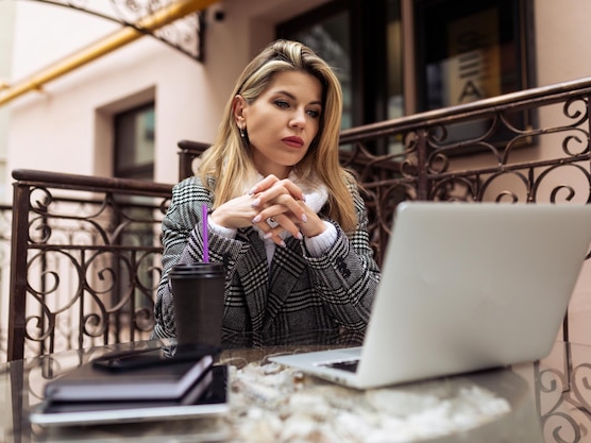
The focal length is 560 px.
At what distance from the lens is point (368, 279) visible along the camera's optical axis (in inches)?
46.6

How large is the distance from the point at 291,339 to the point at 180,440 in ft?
1.95

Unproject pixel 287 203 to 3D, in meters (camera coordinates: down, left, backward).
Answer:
(-0.03, 0.01, -1.03)

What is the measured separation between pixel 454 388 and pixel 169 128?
3.91 meters

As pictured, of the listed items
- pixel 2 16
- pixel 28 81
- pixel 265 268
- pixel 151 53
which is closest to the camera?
pixel 265 268

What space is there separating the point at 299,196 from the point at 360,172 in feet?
5.47

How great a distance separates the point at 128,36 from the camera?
13.8 ft

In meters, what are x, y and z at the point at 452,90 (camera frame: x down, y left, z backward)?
(-0.66, -0.80, -2.88)

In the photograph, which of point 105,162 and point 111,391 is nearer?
point 111,391

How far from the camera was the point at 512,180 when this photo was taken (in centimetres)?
258

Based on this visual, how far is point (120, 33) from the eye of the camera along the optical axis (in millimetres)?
4350

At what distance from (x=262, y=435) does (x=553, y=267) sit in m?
0.41

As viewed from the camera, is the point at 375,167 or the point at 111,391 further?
the point at 375,167

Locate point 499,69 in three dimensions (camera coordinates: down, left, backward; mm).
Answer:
(-719, -962, -2691)

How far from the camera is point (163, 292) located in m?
1.14

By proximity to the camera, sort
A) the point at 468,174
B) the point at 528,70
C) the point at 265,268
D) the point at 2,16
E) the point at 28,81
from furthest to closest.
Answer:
1. the point at 2,16
2. the point at 28,81
3. the point at 528,70
4. the point at 468,174
5. the point at 265,268

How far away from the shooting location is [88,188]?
1.71m

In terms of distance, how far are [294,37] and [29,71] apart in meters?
3.54

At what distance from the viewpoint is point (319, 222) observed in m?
1.10

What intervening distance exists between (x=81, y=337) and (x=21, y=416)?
130 centimetres

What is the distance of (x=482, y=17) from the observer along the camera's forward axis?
2.78m

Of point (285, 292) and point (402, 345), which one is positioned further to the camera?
point (285, 292)

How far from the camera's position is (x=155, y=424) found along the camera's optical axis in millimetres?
488
